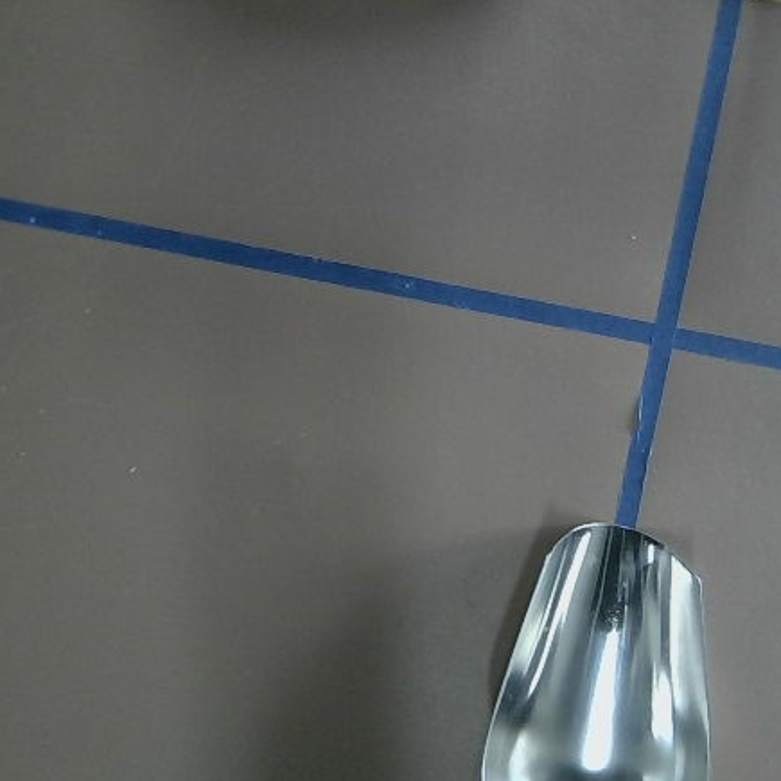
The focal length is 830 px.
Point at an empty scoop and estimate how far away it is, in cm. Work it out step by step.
Pixel: (605, 684)
Opposite edges: (505, 675), (706, 675)
Apparent size = 706 - 505 = 201 px
Physical size ≈ 8.9 cm
Distance from the camera = focal length * physical size / apparent size = 830 * 8.9 / 201 = 36.8 cm
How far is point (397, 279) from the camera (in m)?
0.372
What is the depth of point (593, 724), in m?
0.356
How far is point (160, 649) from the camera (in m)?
0.377
